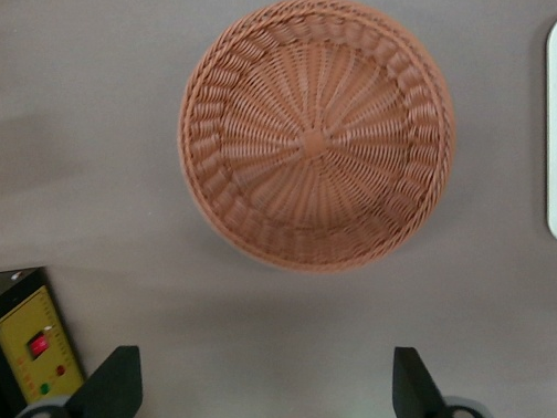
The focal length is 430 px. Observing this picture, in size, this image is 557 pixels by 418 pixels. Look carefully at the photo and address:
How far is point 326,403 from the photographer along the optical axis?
62.7cm

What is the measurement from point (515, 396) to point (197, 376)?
462 millimetres

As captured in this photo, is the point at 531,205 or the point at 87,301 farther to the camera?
the point at 87,301

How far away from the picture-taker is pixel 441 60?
463mm

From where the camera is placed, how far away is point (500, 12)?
44.2 cm

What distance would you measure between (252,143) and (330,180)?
102mm

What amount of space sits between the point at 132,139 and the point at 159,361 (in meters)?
0.323

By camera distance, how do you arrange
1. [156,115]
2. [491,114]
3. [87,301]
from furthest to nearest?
[87,301] > [156,115] > [491,114]

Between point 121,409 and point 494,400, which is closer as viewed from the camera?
point 121,409

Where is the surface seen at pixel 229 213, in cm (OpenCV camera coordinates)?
(-5.7, 0.6, 50.7)

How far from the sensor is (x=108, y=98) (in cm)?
51.9

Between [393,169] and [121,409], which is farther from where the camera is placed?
[393,169]

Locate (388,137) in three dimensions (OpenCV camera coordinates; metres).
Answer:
(0.125, -0.081, 0.483)

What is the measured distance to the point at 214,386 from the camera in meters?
0.638

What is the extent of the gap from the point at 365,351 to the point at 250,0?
467mm

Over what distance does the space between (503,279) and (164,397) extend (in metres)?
0.518

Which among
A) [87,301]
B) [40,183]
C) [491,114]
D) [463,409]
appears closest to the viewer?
[463,409]

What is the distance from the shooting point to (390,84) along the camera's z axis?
1.517 ft

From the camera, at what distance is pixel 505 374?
22.78 inches

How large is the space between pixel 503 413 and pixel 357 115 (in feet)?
1.586

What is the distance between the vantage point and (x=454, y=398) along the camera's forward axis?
0.599 metres

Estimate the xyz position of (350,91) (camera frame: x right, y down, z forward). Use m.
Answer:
(0.080, -0.130, 0.472)

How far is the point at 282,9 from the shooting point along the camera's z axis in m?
0.411
